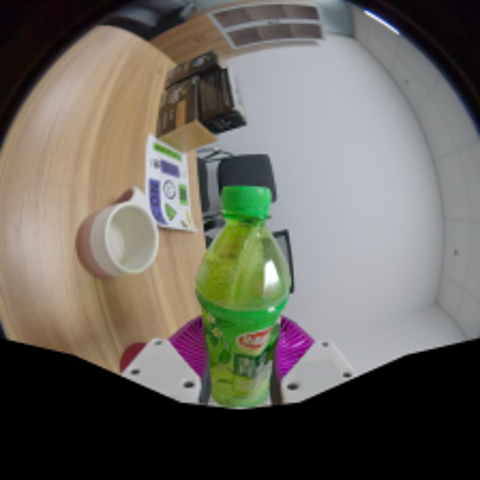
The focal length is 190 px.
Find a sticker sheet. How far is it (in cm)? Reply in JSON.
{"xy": [172, 183], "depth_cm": 34.8}
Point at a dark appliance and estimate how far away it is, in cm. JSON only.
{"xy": [211, 91], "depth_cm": 26.5}
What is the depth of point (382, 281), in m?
1.226
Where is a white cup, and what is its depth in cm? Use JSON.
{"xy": [121, 234], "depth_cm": 20.7}
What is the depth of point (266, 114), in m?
1.353
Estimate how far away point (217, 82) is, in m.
0.262
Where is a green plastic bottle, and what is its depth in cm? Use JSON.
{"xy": [243, 301], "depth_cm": 8.6}
